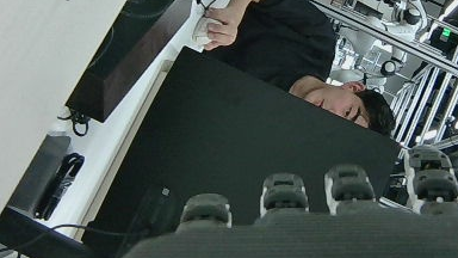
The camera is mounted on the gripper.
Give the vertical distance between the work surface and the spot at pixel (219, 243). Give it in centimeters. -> 21.8
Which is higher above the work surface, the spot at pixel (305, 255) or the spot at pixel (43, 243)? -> spot at pixel (305, 255)
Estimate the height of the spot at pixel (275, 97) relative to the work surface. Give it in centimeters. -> 17.1
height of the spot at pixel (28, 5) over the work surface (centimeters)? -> 0.0
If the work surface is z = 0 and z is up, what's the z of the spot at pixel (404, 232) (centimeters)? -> 24.9
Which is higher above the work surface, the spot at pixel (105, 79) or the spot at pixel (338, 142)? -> spot at pixel (338, 142)
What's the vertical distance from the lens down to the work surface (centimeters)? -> 22.4
